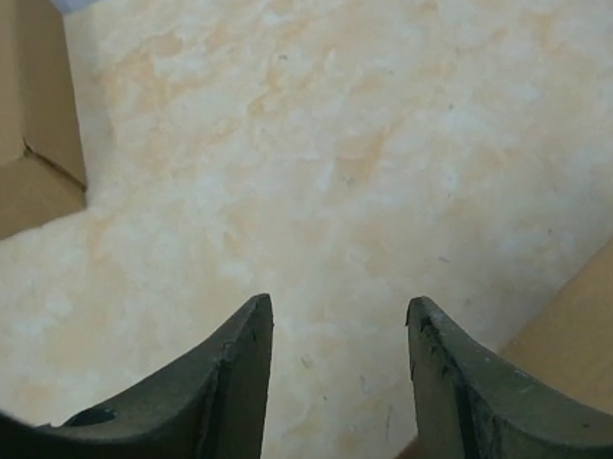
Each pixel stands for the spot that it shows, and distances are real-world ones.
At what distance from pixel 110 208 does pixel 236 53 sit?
152 millimetres

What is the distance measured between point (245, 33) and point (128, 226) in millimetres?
175

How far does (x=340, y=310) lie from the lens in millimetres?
345

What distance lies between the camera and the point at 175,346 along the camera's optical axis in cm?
36.2

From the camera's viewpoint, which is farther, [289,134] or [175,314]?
[289,134]

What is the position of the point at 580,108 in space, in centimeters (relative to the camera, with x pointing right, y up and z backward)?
(18.1, 8.0, -35.5)

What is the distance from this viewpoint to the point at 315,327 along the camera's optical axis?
1.131 ft

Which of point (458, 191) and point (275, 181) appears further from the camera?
point (275, 181)

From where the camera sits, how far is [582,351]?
0.459 feet

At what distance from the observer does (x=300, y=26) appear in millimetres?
432

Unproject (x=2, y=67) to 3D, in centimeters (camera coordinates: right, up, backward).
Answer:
(-21.1, 11.3, -40.0)

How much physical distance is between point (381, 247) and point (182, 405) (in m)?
0.282

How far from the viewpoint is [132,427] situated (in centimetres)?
6.8

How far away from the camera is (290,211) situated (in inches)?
14.86

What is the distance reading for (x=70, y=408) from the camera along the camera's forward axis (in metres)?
0.363

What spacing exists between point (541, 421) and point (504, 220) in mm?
290

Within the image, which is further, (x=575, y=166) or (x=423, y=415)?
(x=575, y=166)

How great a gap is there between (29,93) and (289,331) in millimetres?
245

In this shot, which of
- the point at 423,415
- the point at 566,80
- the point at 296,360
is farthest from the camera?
the point at 566,80

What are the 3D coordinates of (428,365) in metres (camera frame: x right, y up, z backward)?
(0.025, -0.028, -0.112)

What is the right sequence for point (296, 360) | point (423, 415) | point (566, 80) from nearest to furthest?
point (423, 415) → point (296, 360) → point (566, 80)

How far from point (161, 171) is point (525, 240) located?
257mm

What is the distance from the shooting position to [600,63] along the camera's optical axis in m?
0.363
